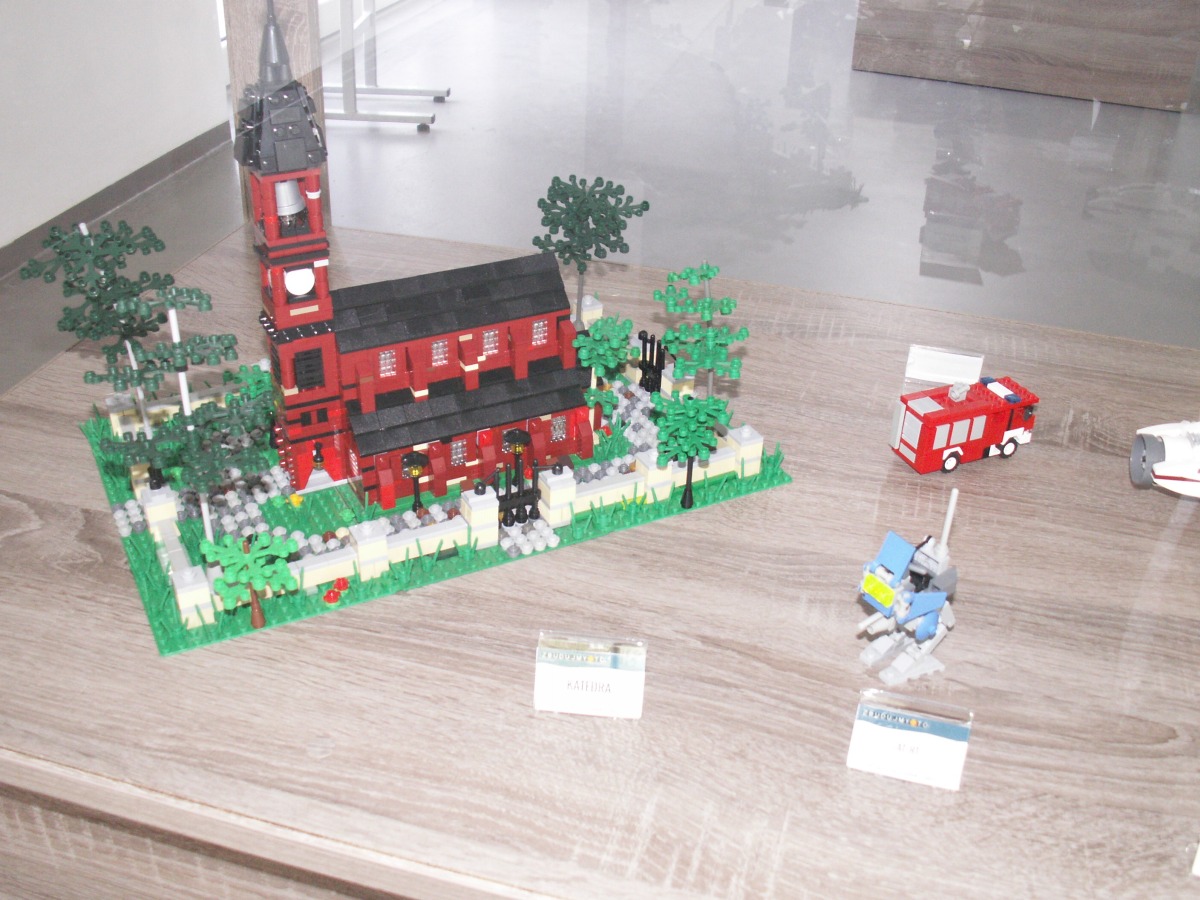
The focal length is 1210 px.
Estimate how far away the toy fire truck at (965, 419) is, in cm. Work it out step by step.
Edges: (891, 440), (1035, 410)
Real size: about 9.6 cm
Size in pixels = sqrt((1035 - 891)^2 + (440 - 410)^2) = 147 px
Distance from the camera = focal length * real size / size in pixels = 1210 * 9.6 / 147 = 79.0 cm
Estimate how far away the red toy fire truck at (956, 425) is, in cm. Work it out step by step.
Edges: (891, 439), (1036, 410)
Real size: about 9.6 cm
Size in pixels = sqrt((1036 - 891)^2 + (439 - 410)^2) = 148 px
Distance from the camera = focal length * real size / size in pixels = 1210 * 9.6 / 148 = 78.5 cm
